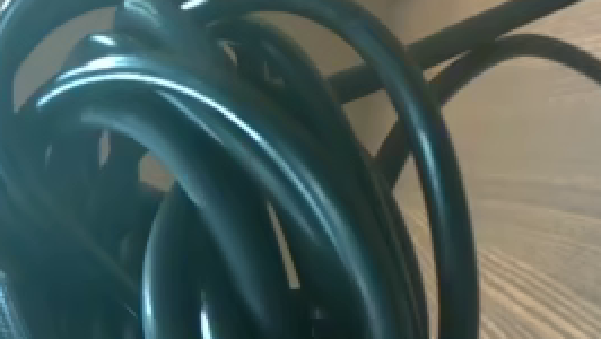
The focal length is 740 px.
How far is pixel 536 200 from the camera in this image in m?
0.411

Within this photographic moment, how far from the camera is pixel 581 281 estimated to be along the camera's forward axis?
345 millimetres

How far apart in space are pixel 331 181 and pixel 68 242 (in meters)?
0.046

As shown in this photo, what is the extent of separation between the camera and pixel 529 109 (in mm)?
448

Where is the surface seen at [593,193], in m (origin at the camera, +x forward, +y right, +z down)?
(0.353, 0.145, 0.012)

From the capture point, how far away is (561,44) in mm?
423

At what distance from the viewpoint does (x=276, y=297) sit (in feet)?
0.282

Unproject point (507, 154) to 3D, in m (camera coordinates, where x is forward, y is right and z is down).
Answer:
(0.468, 0.135, -0.010)

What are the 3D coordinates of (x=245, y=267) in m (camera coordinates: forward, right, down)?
(0.087, -0.006, 0.011)

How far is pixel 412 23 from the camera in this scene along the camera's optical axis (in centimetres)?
80.2

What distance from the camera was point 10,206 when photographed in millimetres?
110

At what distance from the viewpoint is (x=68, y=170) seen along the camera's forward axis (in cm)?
11.3

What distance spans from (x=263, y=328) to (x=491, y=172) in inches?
16.70

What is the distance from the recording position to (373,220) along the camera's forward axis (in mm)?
85
